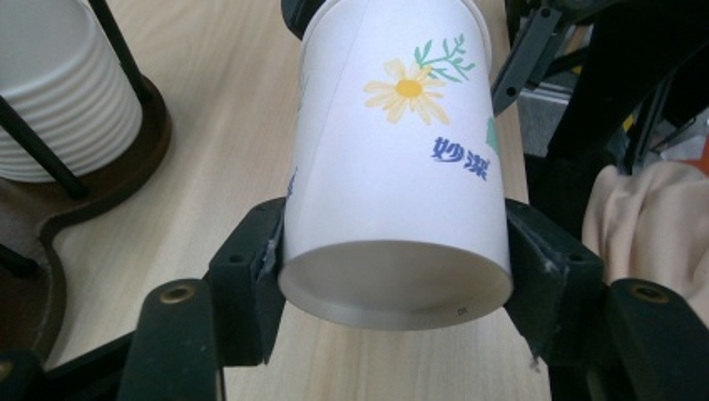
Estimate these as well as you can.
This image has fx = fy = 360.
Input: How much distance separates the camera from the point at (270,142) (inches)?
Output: It's roughly 8.3 in from the lens.
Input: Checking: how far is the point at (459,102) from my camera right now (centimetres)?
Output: Around 7.4 cm.
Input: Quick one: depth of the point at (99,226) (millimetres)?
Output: I'd say 172 mm.
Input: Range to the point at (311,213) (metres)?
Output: About 0.069 m.
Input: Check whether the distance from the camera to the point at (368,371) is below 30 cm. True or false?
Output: True
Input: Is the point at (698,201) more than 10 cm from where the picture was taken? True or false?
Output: True
